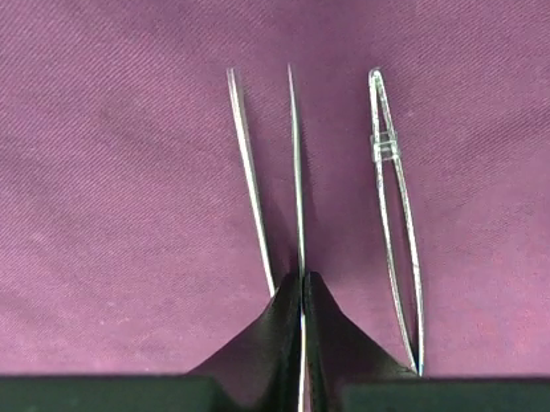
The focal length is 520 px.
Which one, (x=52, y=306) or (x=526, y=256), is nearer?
(x=526, y=256)

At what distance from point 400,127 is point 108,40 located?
0.218 feet

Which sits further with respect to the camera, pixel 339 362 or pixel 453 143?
pixel 453 143

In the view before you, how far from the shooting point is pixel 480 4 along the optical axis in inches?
3.95

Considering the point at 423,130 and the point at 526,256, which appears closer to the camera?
the point at 423,130

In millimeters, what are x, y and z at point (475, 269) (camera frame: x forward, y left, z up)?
(142, -57, -18)

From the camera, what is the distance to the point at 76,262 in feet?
0.486

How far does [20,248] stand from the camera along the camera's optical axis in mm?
146

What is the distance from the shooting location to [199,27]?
0.350 feet

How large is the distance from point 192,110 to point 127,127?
1.6 centimetres

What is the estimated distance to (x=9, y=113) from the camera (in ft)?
0.400

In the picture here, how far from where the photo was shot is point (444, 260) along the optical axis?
14.1cm

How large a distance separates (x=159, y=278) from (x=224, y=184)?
0.039 metres

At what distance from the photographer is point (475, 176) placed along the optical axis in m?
0.124

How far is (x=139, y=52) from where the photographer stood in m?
0.111

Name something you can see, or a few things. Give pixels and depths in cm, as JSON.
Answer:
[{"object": "purple sheet", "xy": [88, 94], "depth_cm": 11.7}]

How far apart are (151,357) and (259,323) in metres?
0.086

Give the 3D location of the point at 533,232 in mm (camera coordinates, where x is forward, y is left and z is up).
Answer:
(133, -70, -7)
